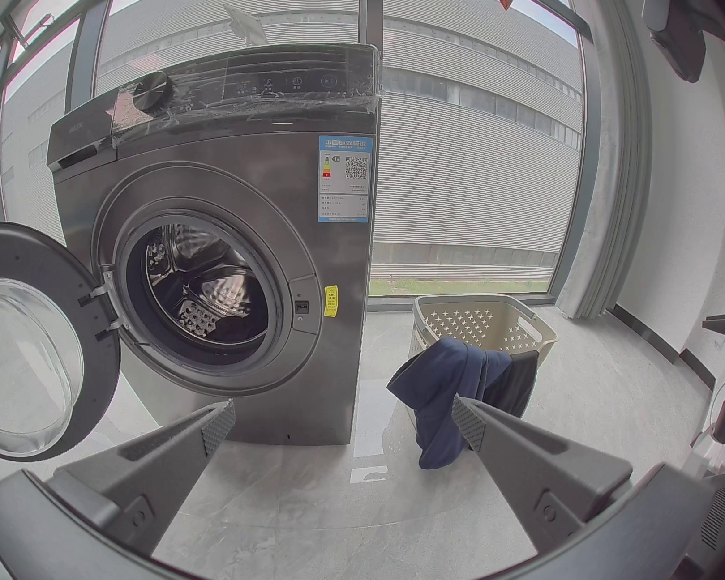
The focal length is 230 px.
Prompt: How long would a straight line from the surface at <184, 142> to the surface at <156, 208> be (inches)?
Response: 4.4 inches.

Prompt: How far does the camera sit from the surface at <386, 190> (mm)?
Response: 1042 millimetres.

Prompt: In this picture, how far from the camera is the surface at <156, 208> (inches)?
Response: 10.0 inches.

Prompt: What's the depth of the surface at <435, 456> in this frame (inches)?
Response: 18.8 inches.

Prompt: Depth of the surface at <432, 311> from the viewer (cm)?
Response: 68.9 centimetres.

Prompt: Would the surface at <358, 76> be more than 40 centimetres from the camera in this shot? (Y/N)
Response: N.

